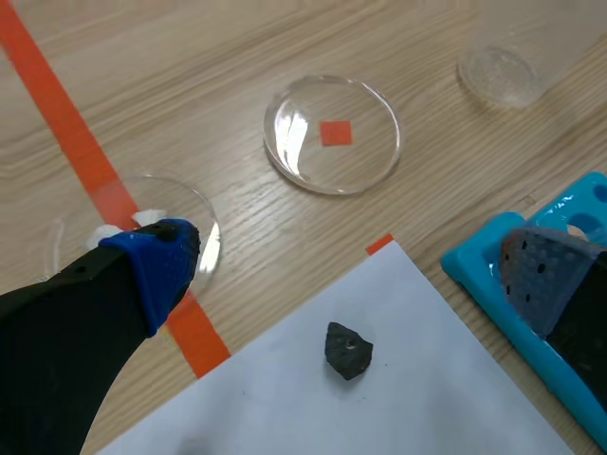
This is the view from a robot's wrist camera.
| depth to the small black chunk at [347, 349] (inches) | 7.2 |
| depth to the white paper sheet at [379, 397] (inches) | 7.6 |
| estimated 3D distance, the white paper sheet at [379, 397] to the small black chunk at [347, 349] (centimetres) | 3.5 |
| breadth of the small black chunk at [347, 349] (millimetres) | 26 |
